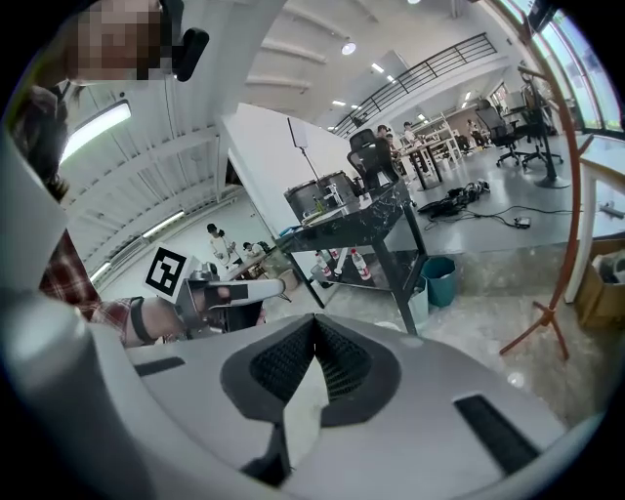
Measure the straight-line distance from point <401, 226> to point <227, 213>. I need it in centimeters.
approx. 535.9 centimeters

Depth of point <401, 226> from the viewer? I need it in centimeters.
approx. 159.2 centimeters

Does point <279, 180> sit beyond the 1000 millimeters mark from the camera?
yes

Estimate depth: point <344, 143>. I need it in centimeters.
approx. 438.7 centimeters

